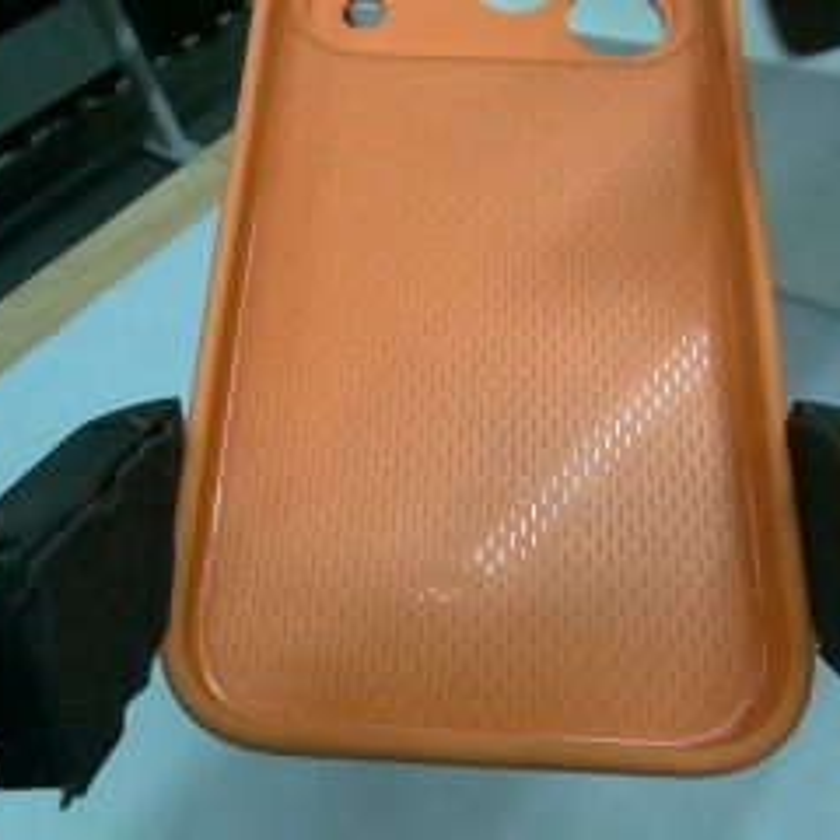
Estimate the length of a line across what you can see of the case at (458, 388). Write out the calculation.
Actual size ≈ 7.2 cm
Edge pixels: (194, 388), (782, 388)
Size in pixels = 782 - 194 = 588 px
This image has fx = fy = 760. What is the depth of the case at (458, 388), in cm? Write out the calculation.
Distance from the camera = focal length × actual size / size in pixels = 760 × 7.2 / 588 = 9.3 cm
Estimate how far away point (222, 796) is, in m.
0.219
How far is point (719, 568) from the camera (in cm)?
8.9
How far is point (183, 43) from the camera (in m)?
2.230
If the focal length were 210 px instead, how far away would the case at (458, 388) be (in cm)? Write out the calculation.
Distance from the camera = focal length × actual size / size in pixels = 210 × 7.2 / 588 = 2.6 cm
